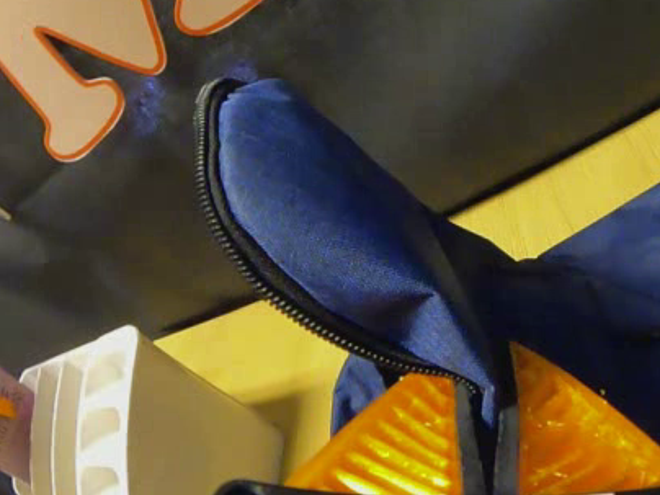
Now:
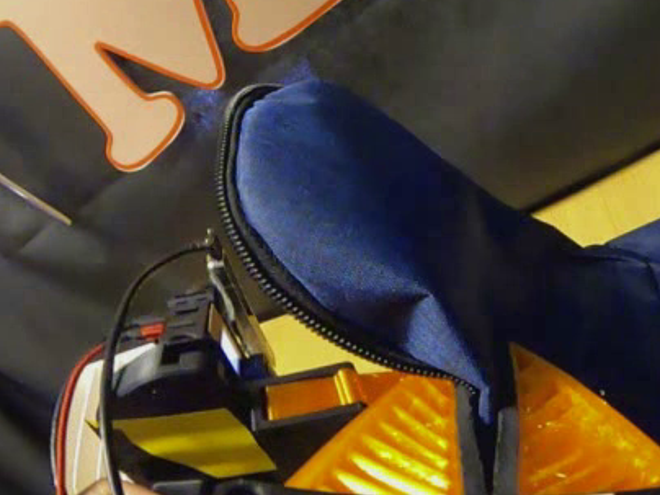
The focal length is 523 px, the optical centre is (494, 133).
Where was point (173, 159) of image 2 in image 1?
[112, 149]
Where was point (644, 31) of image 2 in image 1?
[592, 18]
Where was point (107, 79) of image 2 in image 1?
[46, 65]
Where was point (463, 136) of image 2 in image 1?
[407, 124]
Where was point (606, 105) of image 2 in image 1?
[553, 92]
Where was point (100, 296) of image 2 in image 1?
[43, 297]
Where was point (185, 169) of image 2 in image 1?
[124, 159]
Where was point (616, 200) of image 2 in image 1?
[564, 188]
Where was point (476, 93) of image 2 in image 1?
[421, 80]
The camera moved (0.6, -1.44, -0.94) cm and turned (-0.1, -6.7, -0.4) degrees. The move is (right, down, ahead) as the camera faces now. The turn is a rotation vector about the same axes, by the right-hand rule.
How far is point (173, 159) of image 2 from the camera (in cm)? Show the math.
Match in image 1: (112, 149)
Lens distortion: too large to triangulate
Depth by eye ≈ 49.5 cm
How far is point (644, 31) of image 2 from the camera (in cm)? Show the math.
Match in image 1: (592, 18)
Lens distortion: too large to triangulate
Depth by eye ≈ 47.4 cm
